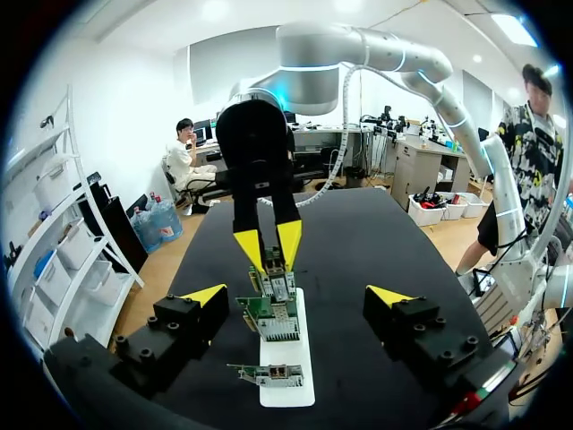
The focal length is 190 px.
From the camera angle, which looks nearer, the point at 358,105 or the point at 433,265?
the point at 433,265

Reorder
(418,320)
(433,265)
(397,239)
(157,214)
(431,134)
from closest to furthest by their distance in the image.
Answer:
(418,320) < (433,265) < (397,239) < (157,214) < (431,134)

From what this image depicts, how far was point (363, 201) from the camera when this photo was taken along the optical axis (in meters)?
0.629

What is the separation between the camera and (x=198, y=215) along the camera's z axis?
2.109m

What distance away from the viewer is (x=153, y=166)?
1967mm

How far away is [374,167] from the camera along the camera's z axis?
8.581ft

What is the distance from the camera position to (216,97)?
7.463 feet

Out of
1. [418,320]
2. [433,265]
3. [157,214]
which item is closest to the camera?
[418,320]

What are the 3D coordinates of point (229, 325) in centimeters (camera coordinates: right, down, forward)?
(-12.1, 19.8, 29.5)

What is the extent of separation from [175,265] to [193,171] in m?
1.126

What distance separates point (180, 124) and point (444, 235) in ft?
9.994

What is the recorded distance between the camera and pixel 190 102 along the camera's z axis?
2.262 m

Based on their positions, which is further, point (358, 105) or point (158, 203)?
point (358, 105)

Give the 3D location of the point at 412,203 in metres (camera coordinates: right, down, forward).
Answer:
(1.213, -0.160, 1.677)

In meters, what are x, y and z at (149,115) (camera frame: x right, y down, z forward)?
(-1.985, -1.425, 1.700)

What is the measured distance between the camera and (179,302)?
68mm

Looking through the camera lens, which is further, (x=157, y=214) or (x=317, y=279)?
(x=157, y=214)

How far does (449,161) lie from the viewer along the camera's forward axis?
1695mm

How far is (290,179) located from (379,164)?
2812mm

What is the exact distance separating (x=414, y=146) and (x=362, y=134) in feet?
3.299

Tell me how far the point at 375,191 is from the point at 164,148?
285.1 centimetres

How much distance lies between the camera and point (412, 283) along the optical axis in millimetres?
336

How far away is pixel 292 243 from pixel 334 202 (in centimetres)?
47.6
